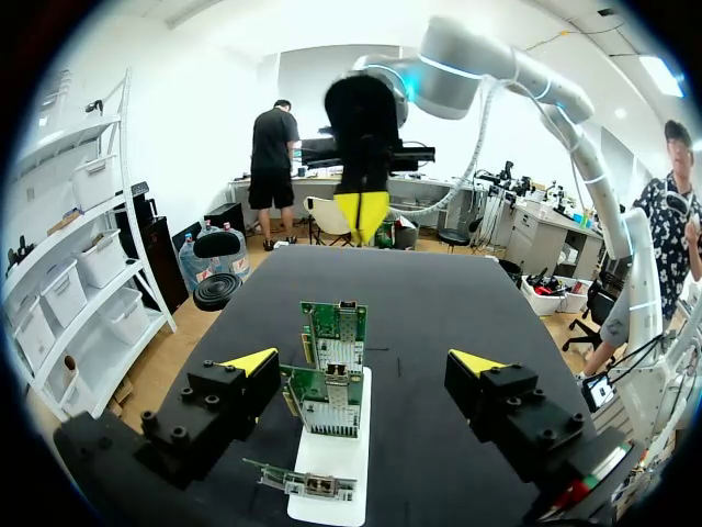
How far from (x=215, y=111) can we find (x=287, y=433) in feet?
9.595

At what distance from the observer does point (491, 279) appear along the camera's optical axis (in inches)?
21.46

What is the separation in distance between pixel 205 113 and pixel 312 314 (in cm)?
273.2

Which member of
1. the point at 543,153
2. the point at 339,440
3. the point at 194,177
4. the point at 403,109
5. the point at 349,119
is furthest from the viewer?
the point at 543,153

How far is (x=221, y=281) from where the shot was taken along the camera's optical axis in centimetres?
116.4

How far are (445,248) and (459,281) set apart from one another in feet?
7.211

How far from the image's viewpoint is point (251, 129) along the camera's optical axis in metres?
2.514

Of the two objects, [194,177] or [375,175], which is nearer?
[375,175]

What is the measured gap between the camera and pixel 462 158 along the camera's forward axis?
8.190 feet

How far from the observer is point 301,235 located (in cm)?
278.0

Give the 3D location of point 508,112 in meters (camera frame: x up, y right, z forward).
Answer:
(2.000, 1.883, 2.002)

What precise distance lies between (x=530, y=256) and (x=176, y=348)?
276.3 centimetres

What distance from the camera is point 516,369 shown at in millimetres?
70

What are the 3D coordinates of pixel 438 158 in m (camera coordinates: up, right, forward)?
(1.377, 0.960, 2.553)

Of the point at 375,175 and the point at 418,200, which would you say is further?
the point at 418,200

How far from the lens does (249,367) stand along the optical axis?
0.263ft

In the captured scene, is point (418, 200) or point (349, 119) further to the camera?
point (418, 200)

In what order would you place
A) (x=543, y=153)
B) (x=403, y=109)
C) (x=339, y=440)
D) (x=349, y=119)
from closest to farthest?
(x=349, y=119) → (x=339, y=440) → (x=403, y=109) → (x=543, y=153)

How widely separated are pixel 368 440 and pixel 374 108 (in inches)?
13.93

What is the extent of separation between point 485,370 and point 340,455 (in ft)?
0.731

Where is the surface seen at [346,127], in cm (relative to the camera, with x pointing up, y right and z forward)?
(14.2, -1.6, 20.2)

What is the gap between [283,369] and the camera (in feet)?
0.490

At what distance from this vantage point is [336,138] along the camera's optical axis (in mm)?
216
